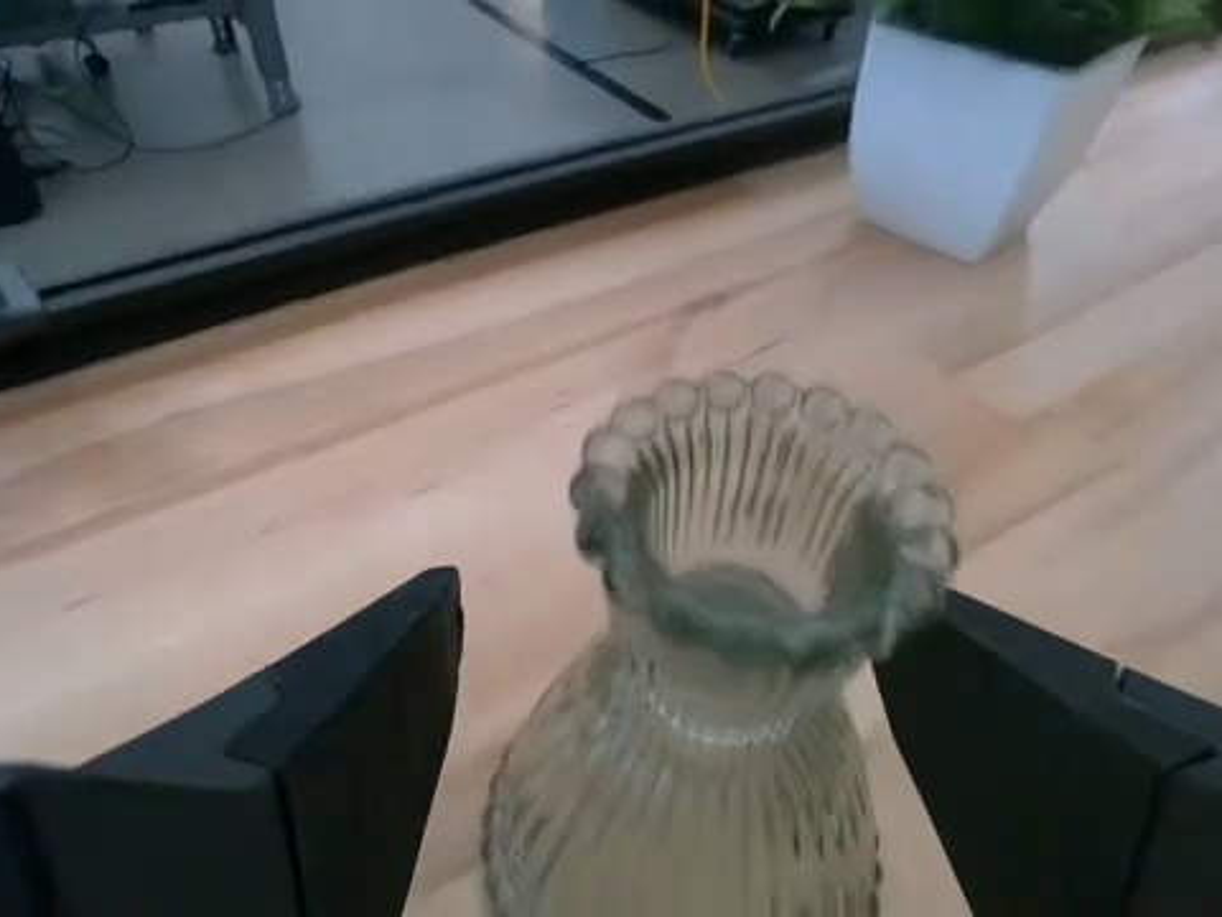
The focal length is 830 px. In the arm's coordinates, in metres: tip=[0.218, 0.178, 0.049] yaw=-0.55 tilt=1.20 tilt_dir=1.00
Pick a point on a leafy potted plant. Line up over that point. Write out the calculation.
Leafy potted plant: pixel (994, 75)
Spot straight below the gripper: (674, 609)
Error right in the picture ≈ 0.105 m
Error up in the picture ≈ 0.189 m
Picture right, in the arm's axes = (cos(yaw), sin(yaw)) = (cos(-0.55), sin(-0.55)) = (0.853, -0.523)
Picture up, in the arm's axes = (-sin(yaw), cos(yaw)) = (0.523, 0.853)
Move = error right × picture right + error up × picture up = 0.105 × (0.853, -0.523) + 0.189 × (0.523, 0.853) = (0.188, 0.106) m
Goal = tip + move = (0.218, 0.178) + (0.188, 0.106) = (0.406, 0.284) m
Length of the move = √(0.188² + 0.106²) = 0.216 m
Lined up to begin with (within 0.02 m)? 0.216 ≥ 0.02, so no
